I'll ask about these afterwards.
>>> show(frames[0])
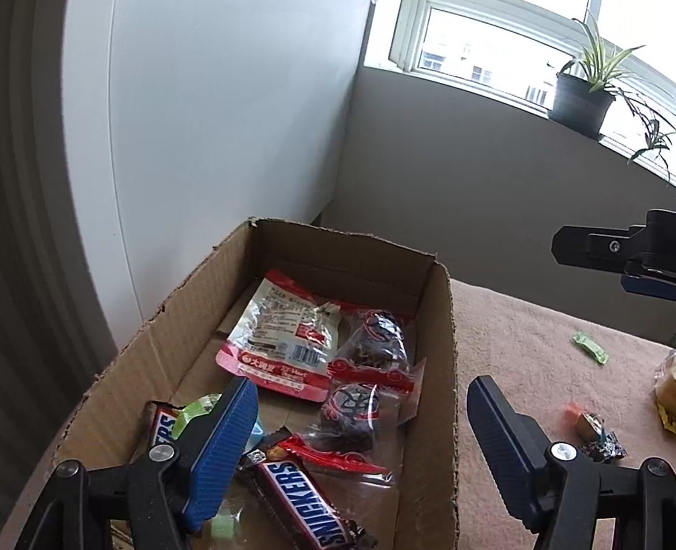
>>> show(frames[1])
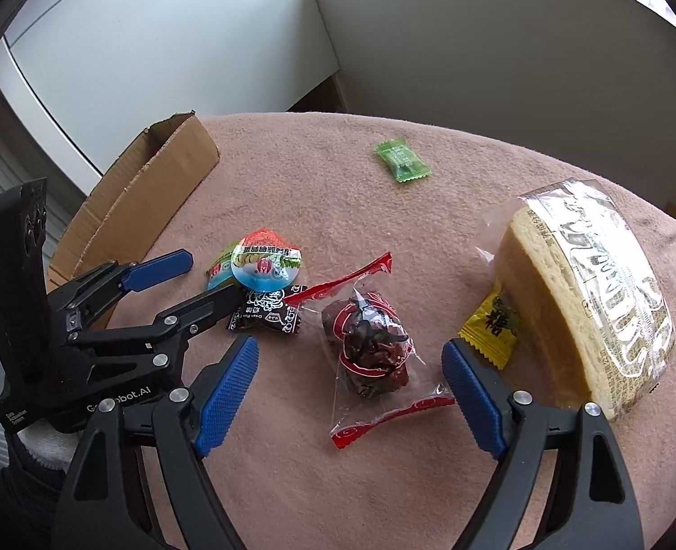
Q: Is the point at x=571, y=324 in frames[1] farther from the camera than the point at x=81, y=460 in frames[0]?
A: no
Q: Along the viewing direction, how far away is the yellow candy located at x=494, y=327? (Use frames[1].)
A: approximately 11.5 cm
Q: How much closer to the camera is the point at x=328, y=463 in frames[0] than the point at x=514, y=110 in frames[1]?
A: 28.2 cm
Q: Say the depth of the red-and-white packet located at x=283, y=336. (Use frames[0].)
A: approximately 24.8 cm
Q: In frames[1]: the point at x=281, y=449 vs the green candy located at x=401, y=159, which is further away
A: the green candy located at x=401, y=159
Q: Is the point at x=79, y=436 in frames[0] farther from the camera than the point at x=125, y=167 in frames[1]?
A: no
